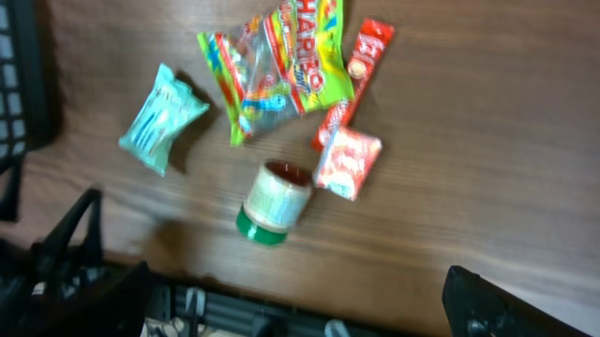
What distance lies between the red packet seen at (x=352, y=149) and the tips of the gripper? Report lengths in cm.
Answer:
about 25 cm
Relative to my fingertips, how far to the side is the teal plastic wipes packet seen at (x=172, y=109)? Report lengths in cm.
Answer:
left 16 cm
How much more forward travel do the fingers need to be level with the teal plastic wipes packet seen at (x=172, y=109)? Report lengths in cm.
Answer:
about 29 cm
